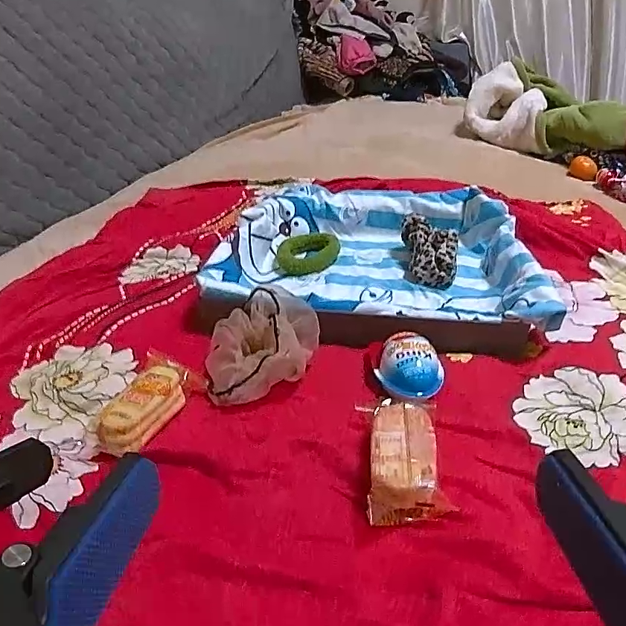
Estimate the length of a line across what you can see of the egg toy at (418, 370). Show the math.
Actual size ~ 4.9 cm
Opposite edges: (380, 356), (443, 379)
Size in the image = sqrt((443 - 380)**2 + (379 - 356)**2) = 67 px
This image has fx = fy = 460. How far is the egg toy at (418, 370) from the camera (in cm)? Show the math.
Distance from the camera = focal length * actual size / size in the image = 460 * 4.9 / 67 = 33.6 cm
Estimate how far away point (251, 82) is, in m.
1.378
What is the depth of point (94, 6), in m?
0.728
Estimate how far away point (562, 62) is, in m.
2.102
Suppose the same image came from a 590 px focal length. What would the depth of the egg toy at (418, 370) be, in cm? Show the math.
Distance from the camera = focal length * actual size / size in the image = 590 * 4.9 / 67 = 43.1 cm
